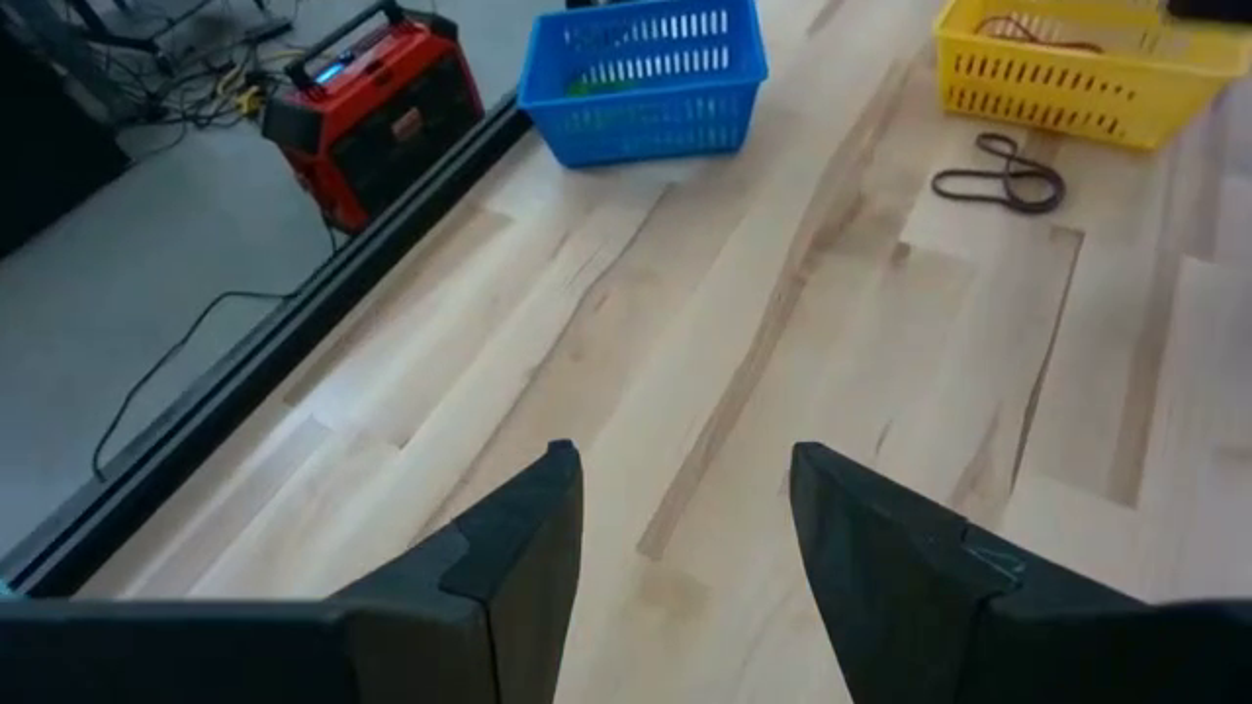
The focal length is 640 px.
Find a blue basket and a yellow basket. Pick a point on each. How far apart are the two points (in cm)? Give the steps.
Blue basket: at (646, 71), depth ≈ 46.9 cm
Yellow basket: at (1119, 96), depth ≈ 34.5 cm
Difference in the image plane ≈ 26.7 cm
Depth difference = 46.9 − 34.5 = 12.4 cm
Total distance = √(difference in the image plane² + depth difference²) = √(26.7² + 12.4²) = 29.4 cm
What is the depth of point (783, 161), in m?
0.406
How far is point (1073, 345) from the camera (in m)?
0.301
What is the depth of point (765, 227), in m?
0.375
